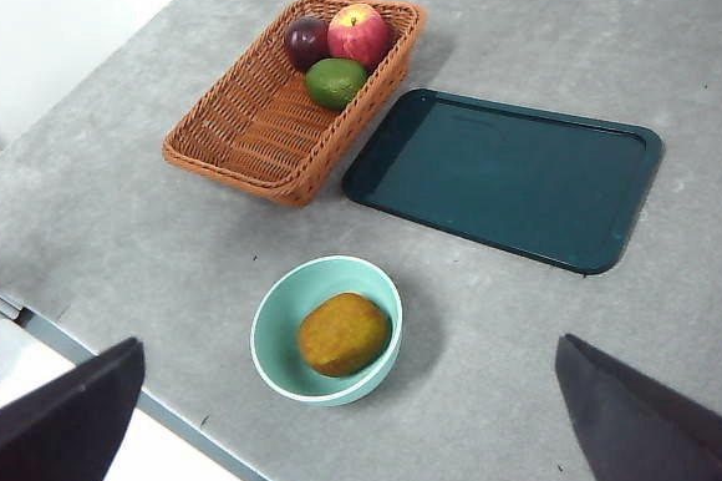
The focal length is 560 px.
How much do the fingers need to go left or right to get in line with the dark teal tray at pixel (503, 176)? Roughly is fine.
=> right 6 in
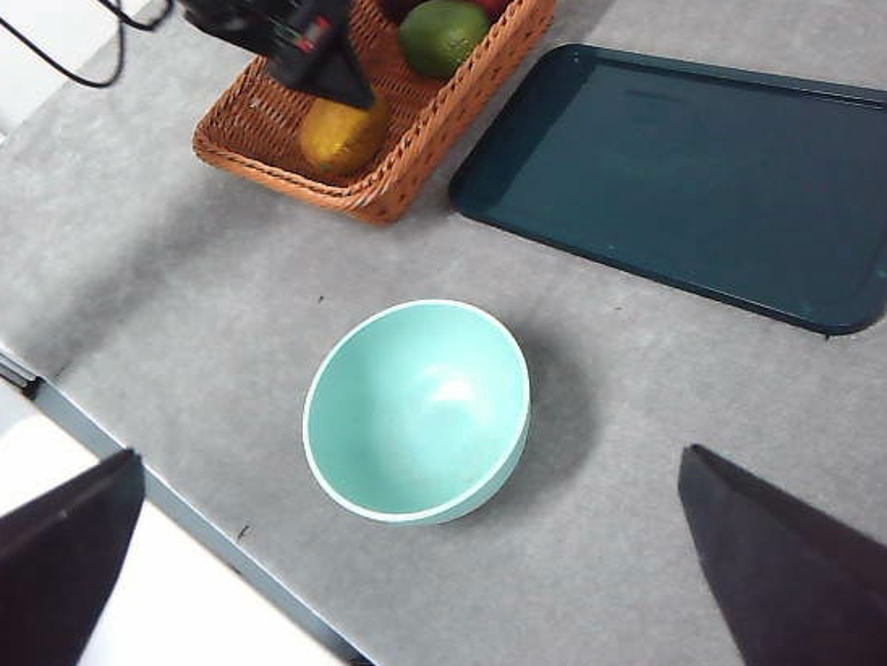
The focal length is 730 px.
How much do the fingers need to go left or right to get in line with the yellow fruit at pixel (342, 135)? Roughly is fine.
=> left 2 in
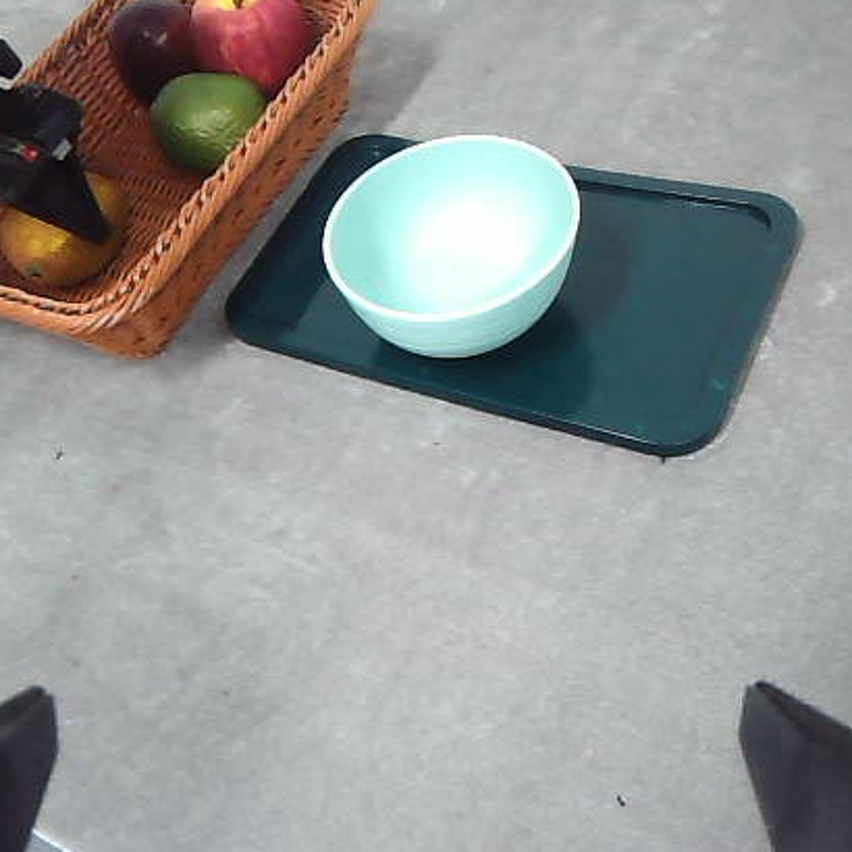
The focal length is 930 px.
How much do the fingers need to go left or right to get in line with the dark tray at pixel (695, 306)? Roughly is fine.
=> right 6 in
